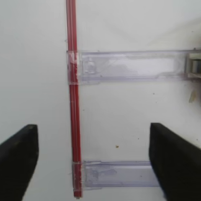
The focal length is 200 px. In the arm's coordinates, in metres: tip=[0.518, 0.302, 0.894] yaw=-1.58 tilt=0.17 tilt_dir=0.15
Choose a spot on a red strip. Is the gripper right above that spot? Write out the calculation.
Red strip: at (72, 96)
Going straight down, the gripper lands at: (95, 92)
Offset right in the image ≈ -0.028 m
Offset up in the image ≈ -0.005 m
Image right, in the arm's axes = (cos(yaw), sin(yaw)) = (cos(-1.58), sin(-1.58)) = (-0.009, -1.000)
Image up, in the arm's axes = (-sin(yaw), cos(yaw)) = (1.000, -0.009)
Move = offset right × image right + offset up × image up = -0.028 × (-0.009, -1.000) + (-0.005) × (1.000, -0.009) = (-0.005, 0.028) m
Goal = tip + move = (0.518, 0.302) + (-0.005, 0.028) = (0.513, 0.330) m
Length of the move = √((-0.005)² + 0.028²) = 0.028 m
Lined up (within 0.02 m)? 0.028 ≥ 0.02, so no
